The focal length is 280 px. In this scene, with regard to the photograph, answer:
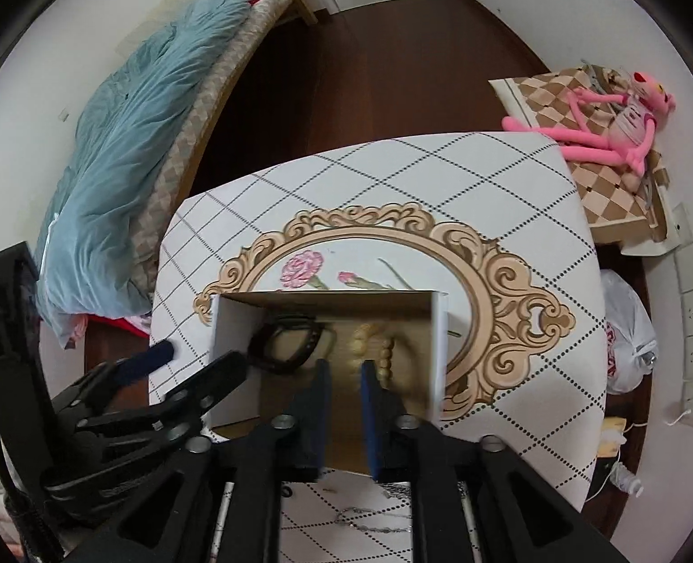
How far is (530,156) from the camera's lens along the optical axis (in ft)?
0.725

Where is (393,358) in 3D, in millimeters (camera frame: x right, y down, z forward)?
(38, 63, 219)

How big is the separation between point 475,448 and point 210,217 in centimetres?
39.8

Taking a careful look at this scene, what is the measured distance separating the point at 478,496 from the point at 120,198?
0.609 m

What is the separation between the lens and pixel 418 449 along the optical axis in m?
0.059

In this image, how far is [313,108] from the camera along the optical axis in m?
1.001

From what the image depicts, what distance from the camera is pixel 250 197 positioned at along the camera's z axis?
33.4cm

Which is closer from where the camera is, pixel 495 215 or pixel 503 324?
pixel 503 324

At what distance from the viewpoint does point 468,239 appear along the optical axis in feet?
0.744

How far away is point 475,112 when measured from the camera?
752mm

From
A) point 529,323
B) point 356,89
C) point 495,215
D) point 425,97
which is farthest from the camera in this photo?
point 356,89

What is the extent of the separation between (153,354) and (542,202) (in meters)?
0.362

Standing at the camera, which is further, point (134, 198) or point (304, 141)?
point (304, 141)

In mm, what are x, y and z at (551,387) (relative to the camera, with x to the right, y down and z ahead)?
(170, 84, 170)

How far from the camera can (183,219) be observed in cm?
38.2

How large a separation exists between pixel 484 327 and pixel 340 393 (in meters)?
0.136

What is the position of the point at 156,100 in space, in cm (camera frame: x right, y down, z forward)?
(-44.5, -43.9, 43.4)

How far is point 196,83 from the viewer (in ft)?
1.724

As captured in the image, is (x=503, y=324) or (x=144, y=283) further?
(x=144, y=283)

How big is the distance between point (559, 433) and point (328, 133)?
1052 millimetres

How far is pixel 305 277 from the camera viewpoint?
27.4 centimetres

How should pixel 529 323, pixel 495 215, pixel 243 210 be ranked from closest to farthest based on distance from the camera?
pixel 529 323, pixel 495 215, pixel 243 210

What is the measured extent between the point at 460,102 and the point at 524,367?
3.172 feet
